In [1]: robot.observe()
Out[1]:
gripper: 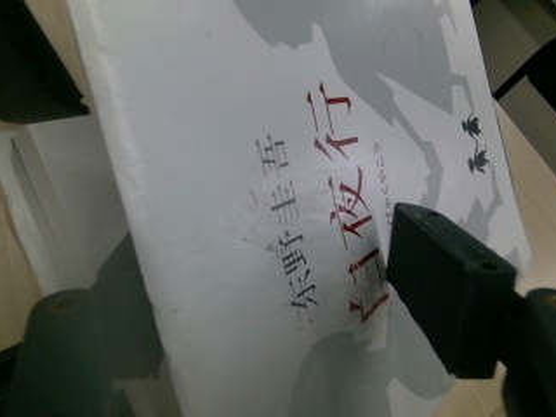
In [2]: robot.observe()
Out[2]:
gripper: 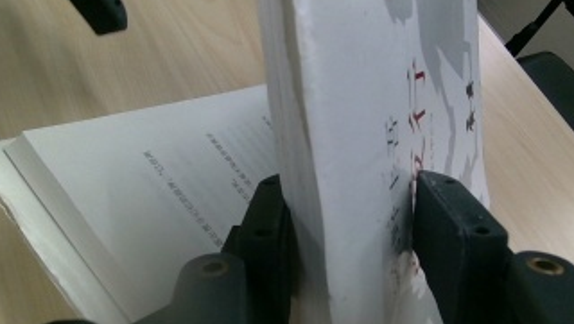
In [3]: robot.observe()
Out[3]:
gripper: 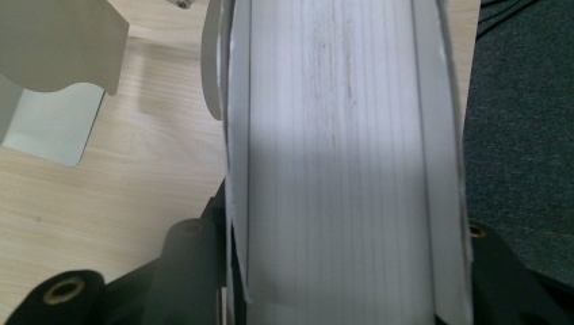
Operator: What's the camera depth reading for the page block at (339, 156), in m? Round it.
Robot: approx. 0.07 metres
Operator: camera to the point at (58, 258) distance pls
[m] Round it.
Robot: approx. 0.29 metres
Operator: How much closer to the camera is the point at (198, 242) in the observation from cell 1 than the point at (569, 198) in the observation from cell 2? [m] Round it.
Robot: 0.27 metres
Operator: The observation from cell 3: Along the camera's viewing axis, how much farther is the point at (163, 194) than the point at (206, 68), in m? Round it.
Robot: approx. 0.13 metres
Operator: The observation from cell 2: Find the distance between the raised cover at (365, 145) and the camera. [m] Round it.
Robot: approx. 0.08 metres
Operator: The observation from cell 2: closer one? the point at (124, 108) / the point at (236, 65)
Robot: the point at (124, 108)
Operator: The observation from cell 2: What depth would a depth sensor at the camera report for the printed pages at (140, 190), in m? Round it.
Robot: approx. 0.12 metres
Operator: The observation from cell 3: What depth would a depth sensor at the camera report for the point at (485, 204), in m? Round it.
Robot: approx. 0.91 metres
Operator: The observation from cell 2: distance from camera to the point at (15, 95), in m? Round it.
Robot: approx. 0.21 metres
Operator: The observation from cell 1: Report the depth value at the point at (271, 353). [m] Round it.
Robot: approx. 0.07 metres
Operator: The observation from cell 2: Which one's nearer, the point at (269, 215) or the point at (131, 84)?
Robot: the point at (269, 215)
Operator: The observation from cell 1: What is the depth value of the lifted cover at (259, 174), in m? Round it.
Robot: approx. 0.08 metres
